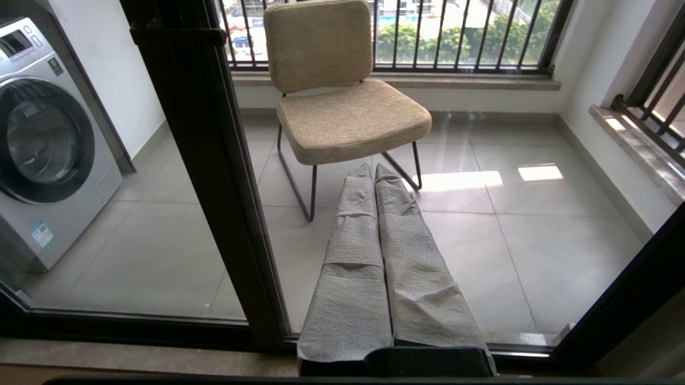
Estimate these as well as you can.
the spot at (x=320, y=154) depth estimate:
1.34 m
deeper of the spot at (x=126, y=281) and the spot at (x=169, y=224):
The spot at (x=169, y=224)
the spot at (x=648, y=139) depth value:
1.48 m
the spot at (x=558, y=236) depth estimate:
1.48 m
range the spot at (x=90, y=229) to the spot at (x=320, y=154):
1.13 m
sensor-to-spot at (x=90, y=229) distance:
1.56 m
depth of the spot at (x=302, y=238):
1.52 m
